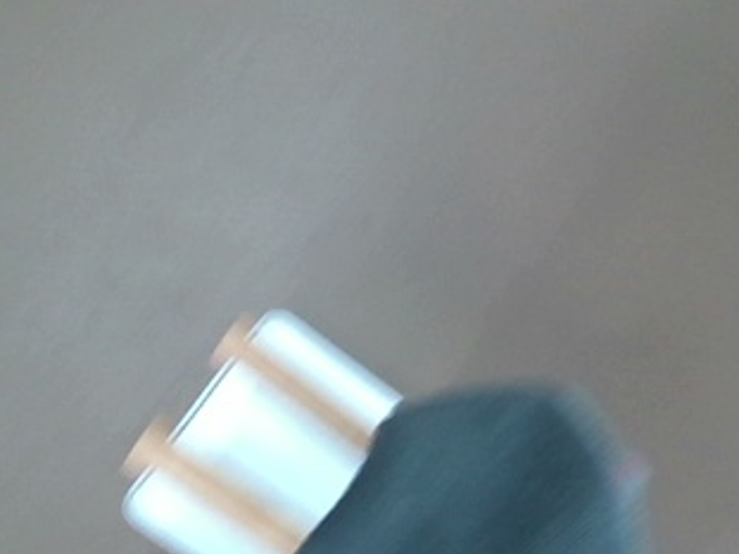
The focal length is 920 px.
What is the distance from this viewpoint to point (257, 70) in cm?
42.0

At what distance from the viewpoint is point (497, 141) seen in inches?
16.95

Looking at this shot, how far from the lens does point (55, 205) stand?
0.399m

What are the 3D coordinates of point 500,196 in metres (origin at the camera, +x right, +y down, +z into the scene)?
(0.060, -0.036, 0.427)

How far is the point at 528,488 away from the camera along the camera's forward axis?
279 mm

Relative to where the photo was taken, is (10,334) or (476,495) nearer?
(476,495)

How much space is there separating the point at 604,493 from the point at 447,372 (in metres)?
0.138

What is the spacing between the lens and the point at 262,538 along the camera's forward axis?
38.5cm

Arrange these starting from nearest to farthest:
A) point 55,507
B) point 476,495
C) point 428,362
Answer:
1. point 476,495
2. point 55,507
3. point 428,362

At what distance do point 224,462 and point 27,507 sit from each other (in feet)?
0.273

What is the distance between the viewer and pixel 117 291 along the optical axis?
1.301 feet

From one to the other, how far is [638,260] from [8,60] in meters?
0.291

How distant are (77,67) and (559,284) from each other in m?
0.231

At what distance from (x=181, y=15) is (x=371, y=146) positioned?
99mm

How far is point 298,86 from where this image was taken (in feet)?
1.383

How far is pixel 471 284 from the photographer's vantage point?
418 millimetres

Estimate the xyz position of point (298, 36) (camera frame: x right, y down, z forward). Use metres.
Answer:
(-0.031, -0.105, 0.425)

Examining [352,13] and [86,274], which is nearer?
[86,274]

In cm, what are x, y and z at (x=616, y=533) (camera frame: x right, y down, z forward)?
(7.7, 8.0, 27.8)

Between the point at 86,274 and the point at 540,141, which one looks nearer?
the point at 86,274

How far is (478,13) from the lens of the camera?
439 mm

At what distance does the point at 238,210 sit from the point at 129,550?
0.502ft

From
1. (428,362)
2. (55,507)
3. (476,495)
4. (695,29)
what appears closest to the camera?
(476,495)
